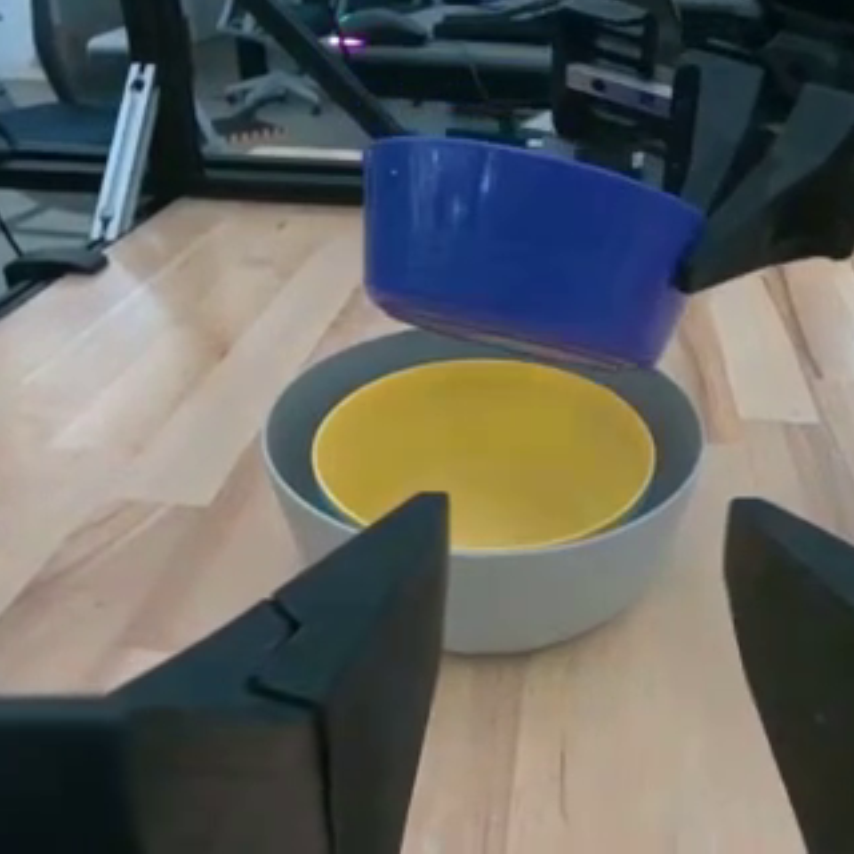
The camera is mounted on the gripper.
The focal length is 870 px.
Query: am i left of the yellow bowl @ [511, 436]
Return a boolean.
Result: False
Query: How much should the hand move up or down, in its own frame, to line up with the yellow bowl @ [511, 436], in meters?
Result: 0.094 m down
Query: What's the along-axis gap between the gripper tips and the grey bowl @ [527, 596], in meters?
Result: 0.137 m
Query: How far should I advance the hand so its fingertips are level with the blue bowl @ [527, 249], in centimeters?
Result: 14.2 cm
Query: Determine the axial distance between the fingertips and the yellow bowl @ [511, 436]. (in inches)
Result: 9.2 in
